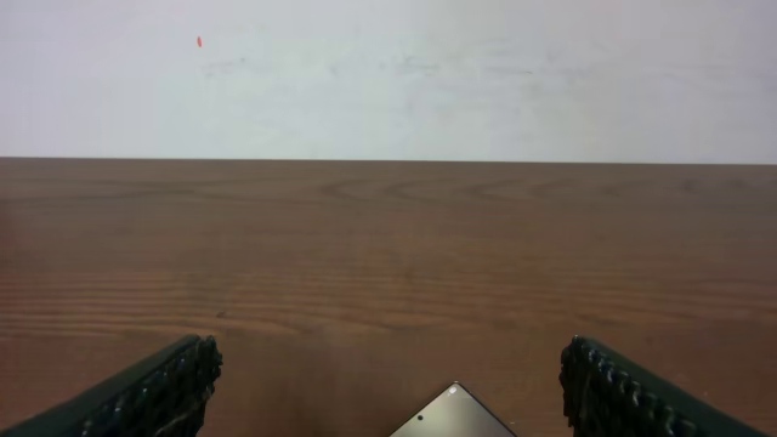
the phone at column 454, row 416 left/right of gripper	Right.
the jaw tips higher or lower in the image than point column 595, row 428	Higher.
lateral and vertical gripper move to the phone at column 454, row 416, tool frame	Right 4cm, then down 15cm.
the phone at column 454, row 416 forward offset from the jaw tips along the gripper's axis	10cm.
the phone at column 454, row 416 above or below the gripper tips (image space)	Below.
